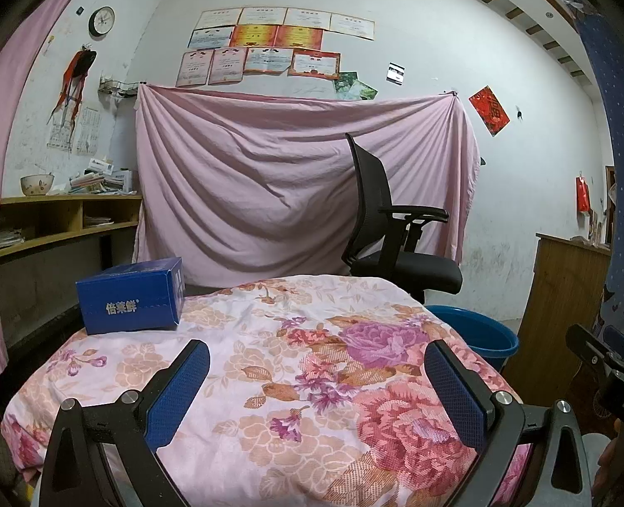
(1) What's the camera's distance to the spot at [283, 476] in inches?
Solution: 4.8 inches.
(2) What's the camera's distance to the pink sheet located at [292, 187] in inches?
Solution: 48.0 inches.
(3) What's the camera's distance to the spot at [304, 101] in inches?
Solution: 44.5 inches.
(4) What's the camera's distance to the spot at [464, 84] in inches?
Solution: 49.6 inches.
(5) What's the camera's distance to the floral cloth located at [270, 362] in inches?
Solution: 10.2 inches.
